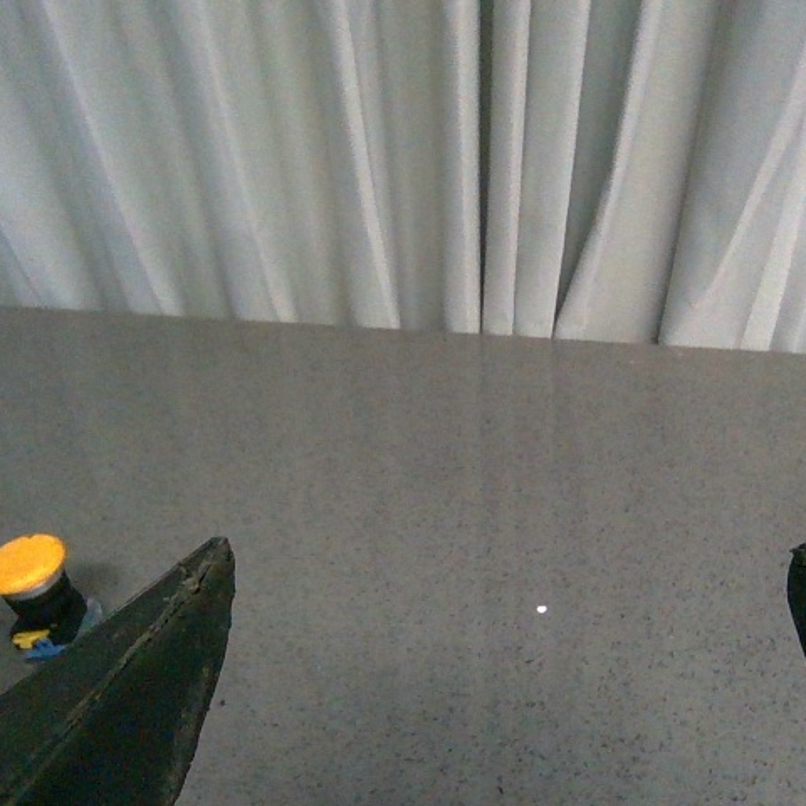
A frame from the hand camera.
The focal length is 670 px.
> How should I move, left or right, to get my gripper in line with the yellow button near 29,558?
left
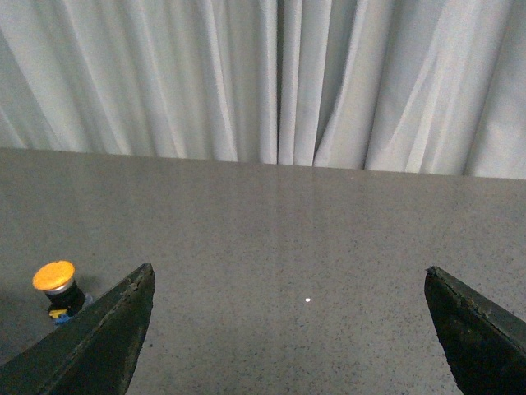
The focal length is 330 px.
> How should I move, left or right, to get my gripper in line with the yellow button near 55,273?
left
